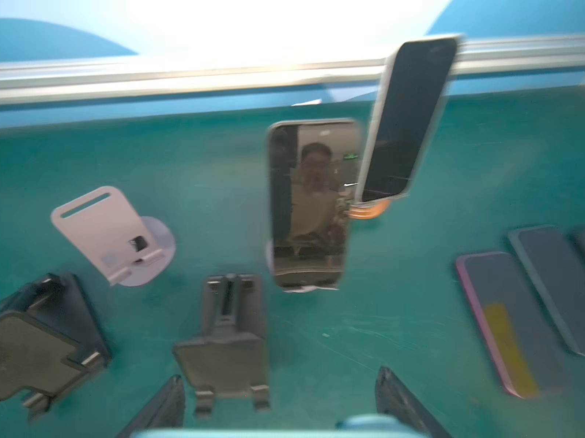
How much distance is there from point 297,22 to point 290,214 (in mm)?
274

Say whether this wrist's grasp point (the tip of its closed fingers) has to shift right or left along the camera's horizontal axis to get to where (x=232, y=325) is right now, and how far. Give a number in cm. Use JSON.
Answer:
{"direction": "left", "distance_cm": 4.4}

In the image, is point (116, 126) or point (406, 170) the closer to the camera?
point (406, 170)

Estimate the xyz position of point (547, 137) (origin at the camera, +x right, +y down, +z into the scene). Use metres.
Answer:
(0.434, -0.128, 0.467)

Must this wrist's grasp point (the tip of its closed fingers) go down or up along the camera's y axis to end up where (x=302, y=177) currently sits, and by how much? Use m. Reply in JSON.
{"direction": "up", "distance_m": 0.087}

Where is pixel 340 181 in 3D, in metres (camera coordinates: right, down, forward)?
(0.037, -0.025, 0.196)

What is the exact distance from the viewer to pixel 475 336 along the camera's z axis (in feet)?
0.946

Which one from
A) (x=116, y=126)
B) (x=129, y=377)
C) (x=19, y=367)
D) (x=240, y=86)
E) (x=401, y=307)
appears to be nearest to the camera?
(x=19, y=367)

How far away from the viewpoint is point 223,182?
0.355 metres

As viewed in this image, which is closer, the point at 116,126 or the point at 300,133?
the point at 300,133

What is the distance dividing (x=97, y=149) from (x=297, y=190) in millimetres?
349

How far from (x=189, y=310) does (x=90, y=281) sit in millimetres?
125

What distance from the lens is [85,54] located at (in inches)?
12.11

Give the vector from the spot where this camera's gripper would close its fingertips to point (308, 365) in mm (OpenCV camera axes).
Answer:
(23, 89, 165)

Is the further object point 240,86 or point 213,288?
point 240,86

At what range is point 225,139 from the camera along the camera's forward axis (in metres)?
0.393

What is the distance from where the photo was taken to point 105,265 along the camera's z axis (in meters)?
0.230

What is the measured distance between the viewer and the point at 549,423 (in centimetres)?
25.4

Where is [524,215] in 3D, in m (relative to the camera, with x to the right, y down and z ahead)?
(0.334, -0.003, 0.382)

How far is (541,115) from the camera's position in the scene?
19.46 inches

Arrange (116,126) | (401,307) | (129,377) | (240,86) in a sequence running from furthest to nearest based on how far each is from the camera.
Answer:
1. (116,126)
2. (240,86)
3. (401,307)
4. (129,377)

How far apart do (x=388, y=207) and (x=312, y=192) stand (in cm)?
20.7

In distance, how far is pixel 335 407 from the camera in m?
0.238

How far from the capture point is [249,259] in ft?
0.994

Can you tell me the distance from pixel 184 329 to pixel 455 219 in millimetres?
382

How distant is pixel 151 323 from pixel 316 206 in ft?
0.716

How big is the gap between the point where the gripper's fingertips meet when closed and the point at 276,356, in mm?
184
